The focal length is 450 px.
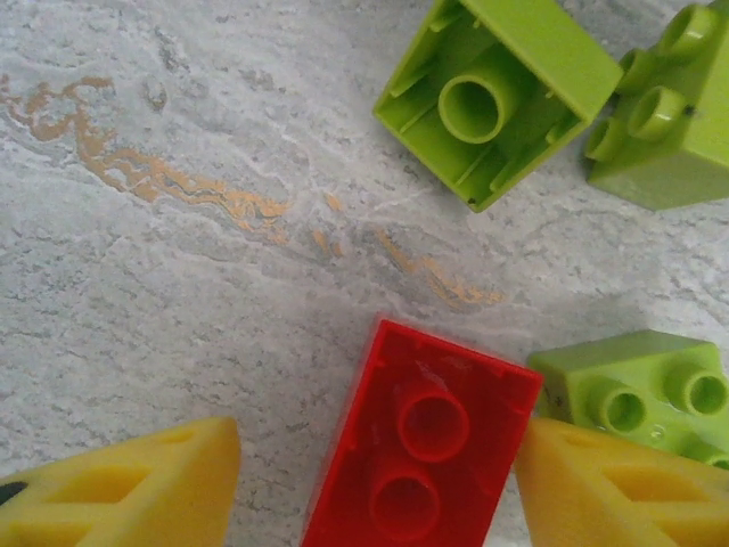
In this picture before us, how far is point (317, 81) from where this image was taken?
103 millimetres

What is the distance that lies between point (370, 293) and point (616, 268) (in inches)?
2.32

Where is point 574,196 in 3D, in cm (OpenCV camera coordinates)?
(4.8, -1.8, 10.5)

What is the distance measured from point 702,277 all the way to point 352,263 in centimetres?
8.4

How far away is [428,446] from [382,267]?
0.040 metres

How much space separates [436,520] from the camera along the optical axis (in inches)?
3.28

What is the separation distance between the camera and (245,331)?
103 millimetres

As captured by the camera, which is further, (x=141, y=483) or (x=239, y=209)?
(x=239, y=209)

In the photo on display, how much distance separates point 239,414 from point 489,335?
0.061 metres

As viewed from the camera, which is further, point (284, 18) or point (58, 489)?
point (284, 18)

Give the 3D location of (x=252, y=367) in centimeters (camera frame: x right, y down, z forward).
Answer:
(-2.7, 2.1, 10.3)

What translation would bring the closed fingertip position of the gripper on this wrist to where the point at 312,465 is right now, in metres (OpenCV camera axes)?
(-0.015, 0.009, 0.011)

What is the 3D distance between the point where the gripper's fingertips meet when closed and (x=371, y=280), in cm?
3.5

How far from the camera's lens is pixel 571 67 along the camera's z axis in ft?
0.235

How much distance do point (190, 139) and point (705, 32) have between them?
104 mm

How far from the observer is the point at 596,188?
10.6 centimetres

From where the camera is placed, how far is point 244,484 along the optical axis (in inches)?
4.05

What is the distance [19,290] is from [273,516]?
7.8 centimetres

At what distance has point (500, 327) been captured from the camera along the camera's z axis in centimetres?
10.5

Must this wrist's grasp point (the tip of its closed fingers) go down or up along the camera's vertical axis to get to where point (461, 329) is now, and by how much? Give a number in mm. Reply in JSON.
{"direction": "up", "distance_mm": 22}

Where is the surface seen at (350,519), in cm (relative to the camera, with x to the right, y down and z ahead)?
(-0.4, 4.7, 8.5)

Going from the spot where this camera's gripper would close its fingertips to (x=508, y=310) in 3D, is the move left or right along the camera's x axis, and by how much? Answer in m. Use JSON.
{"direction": "right", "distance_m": 0.031}

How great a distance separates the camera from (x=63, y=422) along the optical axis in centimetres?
10.1

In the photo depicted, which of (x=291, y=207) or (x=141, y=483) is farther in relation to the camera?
(x=291, y=207)

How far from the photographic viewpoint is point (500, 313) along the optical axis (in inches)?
4.13
